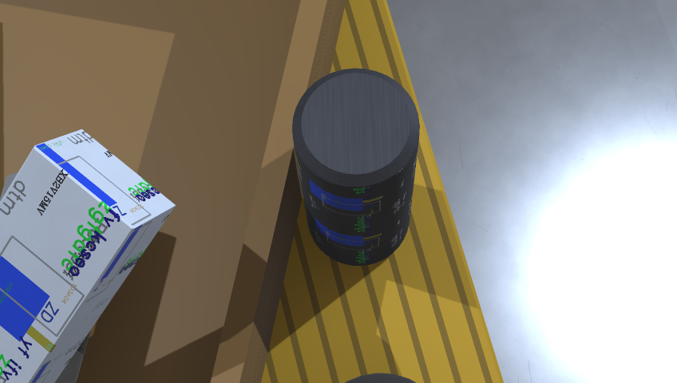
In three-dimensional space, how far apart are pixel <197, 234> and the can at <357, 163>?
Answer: 0.156 m.
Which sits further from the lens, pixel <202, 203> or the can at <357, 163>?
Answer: Pixel <202, 203>.
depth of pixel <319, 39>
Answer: 0.555 m.
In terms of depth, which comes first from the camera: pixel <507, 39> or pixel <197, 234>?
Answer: Pixel <197, 234>.
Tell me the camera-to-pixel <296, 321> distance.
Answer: 0.582 m.
